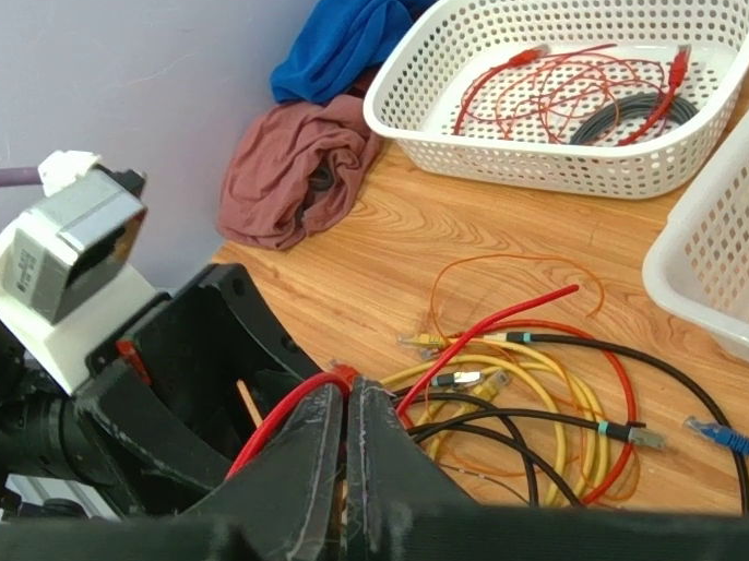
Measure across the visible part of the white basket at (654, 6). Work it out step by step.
Physical span ≈ 35.2 cm
Edges: (367, 97), (742, 75)
Apparent span = √((742 − 367)² + (97 − 75)²) = 376 px
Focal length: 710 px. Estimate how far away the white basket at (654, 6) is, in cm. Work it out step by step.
Depth = focal length × physical span / apparent span = 710 × 35.2 / 376 = 66.5 cm
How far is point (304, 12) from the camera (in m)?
0.887
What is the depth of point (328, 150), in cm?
77.8
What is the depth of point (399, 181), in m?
0.780
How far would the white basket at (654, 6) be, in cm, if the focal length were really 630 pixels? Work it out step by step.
Depth = focal length × physical span / apparent span = 630 × 35.2 / 376 = 59.0 cm
